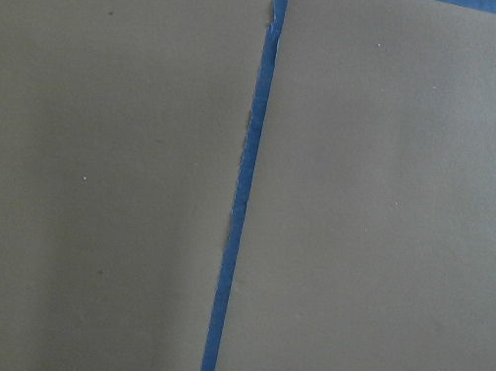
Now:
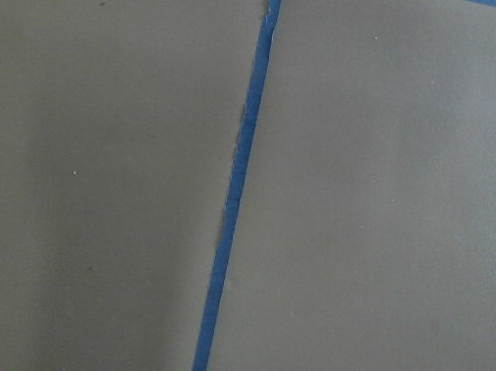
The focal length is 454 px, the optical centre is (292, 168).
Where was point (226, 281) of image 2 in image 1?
[233, 283]
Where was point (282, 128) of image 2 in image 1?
[287, 133]
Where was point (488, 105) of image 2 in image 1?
[489, 110]
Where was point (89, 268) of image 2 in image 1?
[100, 271]
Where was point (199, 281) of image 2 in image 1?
[207, 283]
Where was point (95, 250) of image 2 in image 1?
[105, 254]
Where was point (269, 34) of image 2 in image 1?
[274, 42]
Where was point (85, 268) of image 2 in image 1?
[96, 271]
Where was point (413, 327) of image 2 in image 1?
[416, 327]
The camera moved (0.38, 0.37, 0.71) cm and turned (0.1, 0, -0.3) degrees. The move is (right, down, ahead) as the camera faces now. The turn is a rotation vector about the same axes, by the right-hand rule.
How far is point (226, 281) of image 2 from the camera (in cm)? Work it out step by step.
Same point in image 1: (233, 283)
Lens distortion: small
Without the rotation = (233, 283) rotated by (-0.1, 0, 0.3) degrees = (232, 284)
Shift in x = 232 − 226 = 6 px, too small to triangulate
Depth by eye ≈ 31.9 cm
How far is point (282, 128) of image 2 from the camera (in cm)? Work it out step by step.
Same point in image 1: (287, 133)
Lens distortion: small
Without the rotation = (287, 133) rotated by (-0.1, 0, 0.3) degrees = (287, 134)
Shift in y = 134 − 128 = 6 px, too small to triangulate
Depth by eye ≈ 31.3 cm
